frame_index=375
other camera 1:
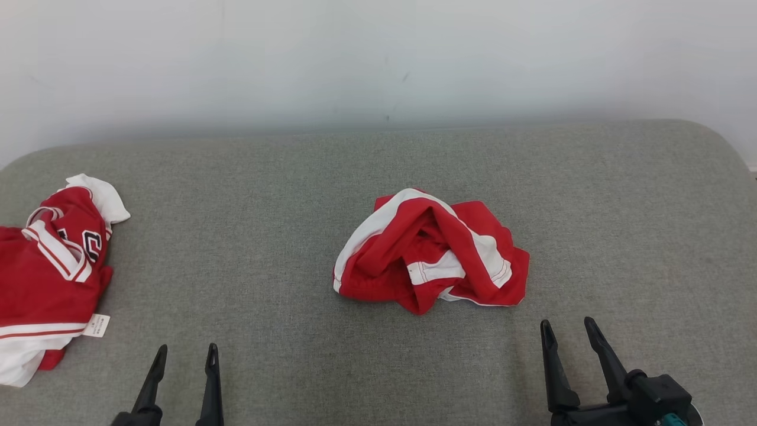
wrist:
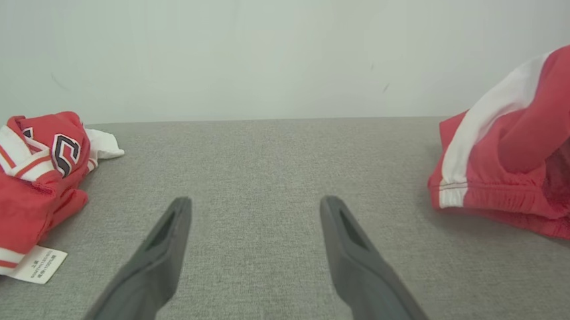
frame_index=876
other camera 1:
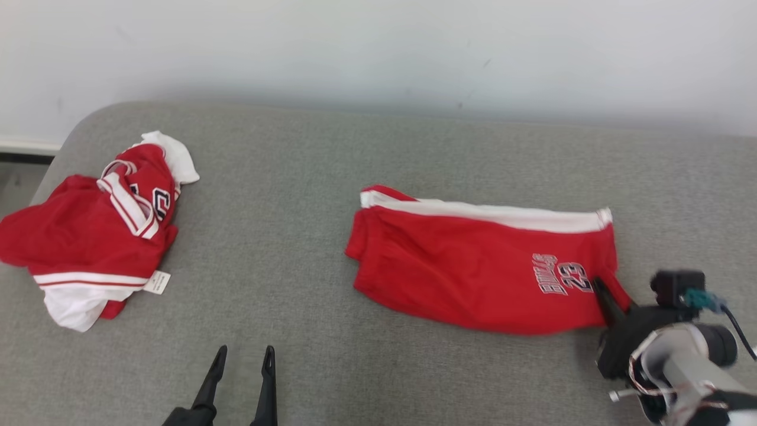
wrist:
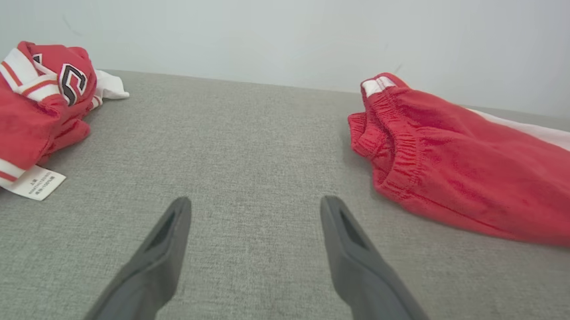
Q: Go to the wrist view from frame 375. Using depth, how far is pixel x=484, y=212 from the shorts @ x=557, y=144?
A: 65 mm.
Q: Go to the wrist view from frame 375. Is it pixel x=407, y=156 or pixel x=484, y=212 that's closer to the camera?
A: Pixel x=484, y=212.
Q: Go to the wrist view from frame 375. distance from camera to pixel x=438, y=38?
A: 598 mm.
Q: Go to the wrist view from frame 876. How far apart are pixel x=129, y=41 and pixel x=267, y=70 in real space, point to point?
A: 250 mm.
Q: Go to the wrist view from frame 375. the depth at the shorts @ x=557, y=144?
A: 210 mm.
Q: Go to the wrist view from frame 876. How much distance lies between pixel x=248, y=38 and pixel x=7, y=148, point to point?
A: 453 mm.
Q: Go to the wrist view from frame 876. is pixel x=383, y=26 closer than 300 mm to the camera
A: No.
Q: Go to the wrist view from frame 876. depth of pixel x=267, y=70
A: 607 mm.
